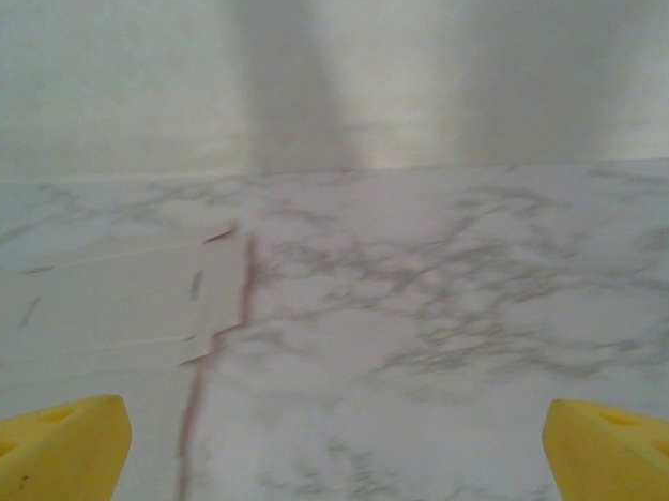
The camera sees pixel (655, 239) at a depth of 385 mm.
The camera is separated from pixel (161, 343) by 400 mm.
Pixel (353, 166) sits 531 mm from the camera.
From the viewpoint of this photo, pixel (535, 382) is 315 mm away.
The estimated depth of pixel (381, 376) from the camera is 339 mm.
